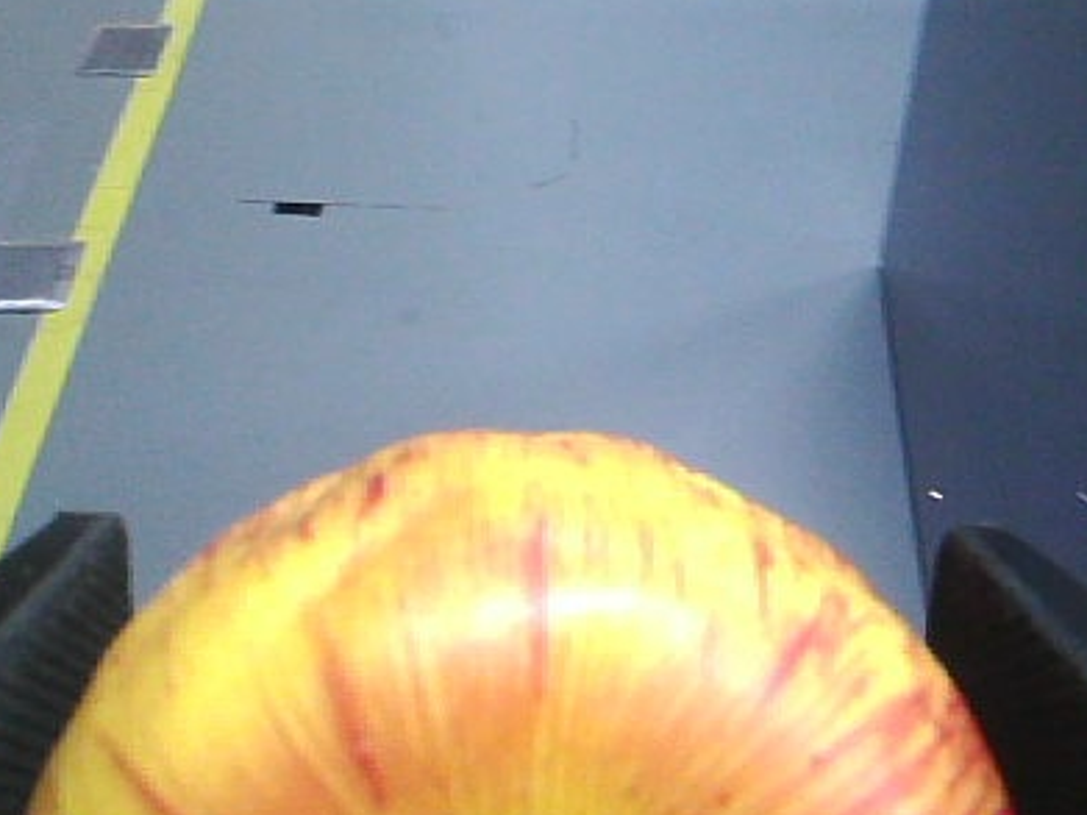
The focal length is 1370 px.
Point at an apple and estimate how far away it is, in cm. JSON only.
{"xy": [507, 710], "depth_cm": 8.5}
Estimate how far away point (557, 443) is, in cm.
10.2
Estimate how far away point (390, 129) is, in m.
1.84
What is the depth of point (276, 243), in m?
1.71
